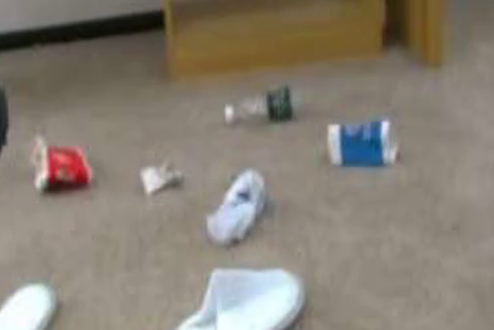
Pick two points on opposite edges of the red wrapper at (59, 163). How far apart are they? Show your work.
True span: about 10.6 cm
Edge pixels: (33, 165), (87, 161)
Span in pixels = sqrt((87 - 33)^2 + (165 - 161)^2) = 54 px
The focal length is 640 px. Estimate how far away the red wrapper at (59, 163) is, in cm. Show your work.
Depth = focal length * true span / span in pixels = 640 * 10.6 / 54 = 125.6 cm
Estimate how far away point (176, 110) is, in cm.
153.2
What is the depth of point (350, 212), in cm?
107.3
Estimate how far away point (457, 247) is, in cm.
95.8
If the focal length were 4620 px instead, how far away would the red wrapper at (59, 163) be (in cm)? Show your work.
Depth = focal length * true span / span in pixels = 4620 * 10.6 / 54 = 906.9 cm
